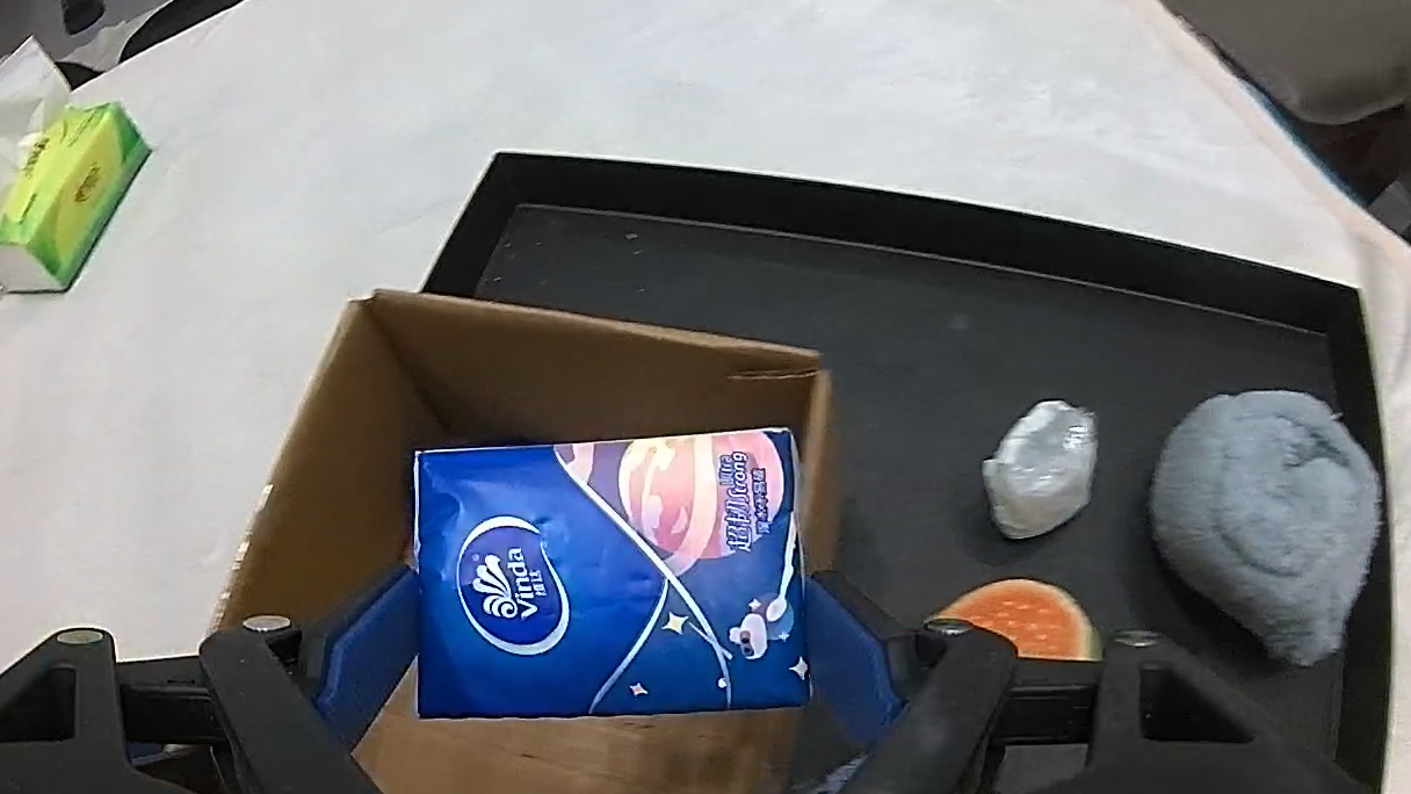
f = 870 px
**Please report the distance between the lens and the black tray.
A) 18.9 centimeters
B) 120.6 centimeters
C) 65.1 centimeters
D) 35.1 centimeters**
D) 35.1 centimeters

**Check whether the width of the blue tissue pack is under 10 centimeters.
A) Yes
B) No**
A) Yes

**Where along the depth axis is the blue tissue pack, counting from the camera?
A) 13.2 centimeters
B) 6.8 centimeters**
A) 13.2 centimeters

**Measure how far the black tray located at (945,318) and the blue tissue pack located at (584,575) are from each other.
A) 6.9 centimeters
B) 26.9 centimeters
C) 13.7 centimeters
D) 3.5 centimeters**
B) 26.9 centimeters

